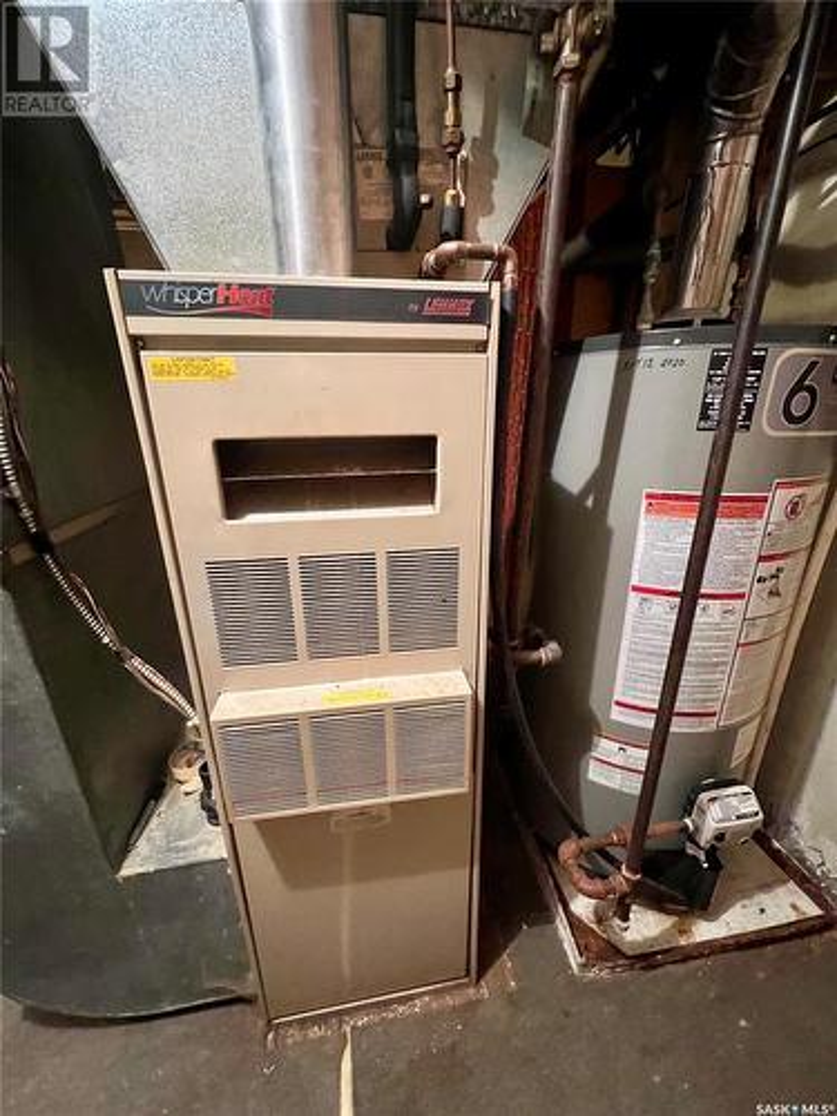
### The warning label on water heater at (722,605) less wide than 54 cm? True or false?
True.

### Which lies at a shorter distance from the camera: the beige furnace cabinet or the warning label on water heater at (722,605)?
Should be the beige furnace cabinet.

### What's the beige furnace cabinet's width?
About 40.4 cm.

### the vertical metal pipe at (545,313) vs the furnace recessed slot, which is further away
I think the vertical metal pipe.

